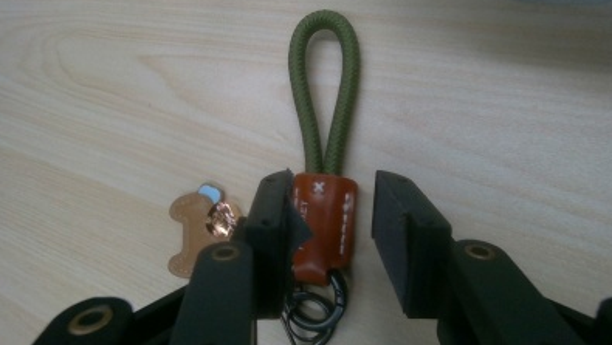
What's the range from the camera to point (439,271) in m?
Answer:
approx. 0.072 metres
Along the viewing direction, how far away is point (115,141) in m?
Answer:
approx. 0.184 metres
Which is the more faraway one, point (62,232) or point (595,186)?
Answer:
point (62,232)
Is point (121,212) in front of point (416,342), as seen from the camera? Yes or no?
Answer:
no
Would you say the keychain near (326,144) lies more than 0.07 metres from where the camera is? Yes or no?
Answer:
yes
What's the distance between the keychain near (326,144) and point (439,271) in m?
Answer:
approx. 0.077 metres
